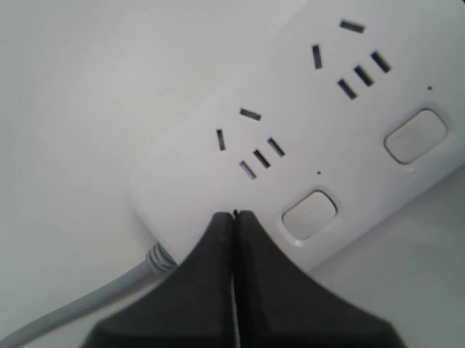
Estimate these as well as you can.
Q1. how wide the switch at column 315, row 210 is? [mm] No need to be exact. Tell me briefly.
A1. 11 millimeters or so.

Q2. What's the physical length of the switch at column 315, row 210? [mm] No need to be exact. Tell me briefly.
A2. Probably 17 millimeters.

